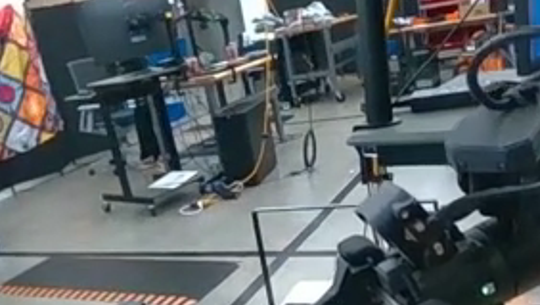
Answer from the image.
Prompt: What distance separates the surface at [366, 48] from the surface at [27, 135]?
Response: 4.86 meters

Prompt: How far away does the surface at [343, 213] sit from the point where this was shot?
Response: 3.71 meters

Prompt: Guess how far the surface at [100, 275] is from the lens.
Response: 3.46 meters

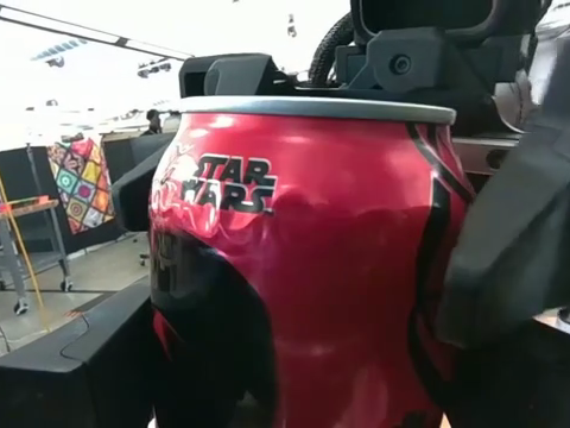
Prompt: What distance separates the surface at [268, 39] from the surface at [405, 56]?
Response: 5.30 meters

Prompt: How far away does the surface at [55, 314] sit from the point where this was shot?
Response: 3.32 meters

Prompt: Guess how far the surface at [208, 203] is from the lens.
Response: 0.06 meters

